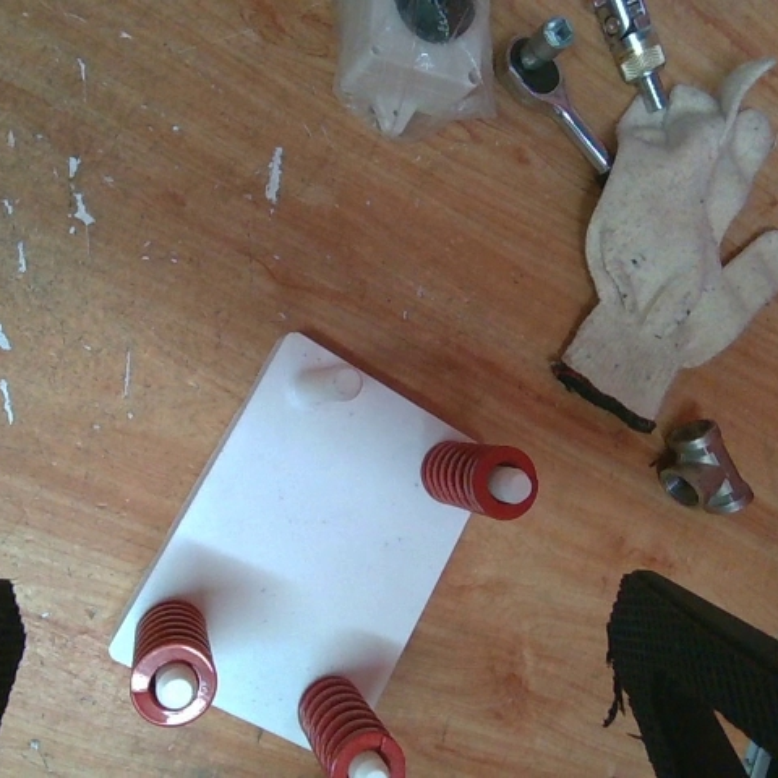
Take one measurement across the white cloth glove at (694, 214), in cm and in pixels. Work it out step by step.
Actual span ~ 19.0 cm
Edge pixels: (655, 418), (720, 87)
Span in the image = sqrt((720 - 655)**2 + (418 - 87)**2) = 337 px
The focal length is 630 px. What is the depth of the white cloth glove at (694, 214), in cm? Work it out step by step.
Depth = focal length * actual span / span in the image = 630 * 19.0 / 337 = 35.5 cm
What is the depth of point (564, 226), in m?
0.337
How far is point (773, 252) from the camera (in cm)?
36.4
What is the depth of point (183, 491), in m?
0.283
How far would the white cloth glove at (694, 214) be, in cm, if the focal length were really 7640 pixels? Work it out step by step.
Depth = focal length * actual span / span in the image = 7640 * 19.0 / 337 = 430.7 cm
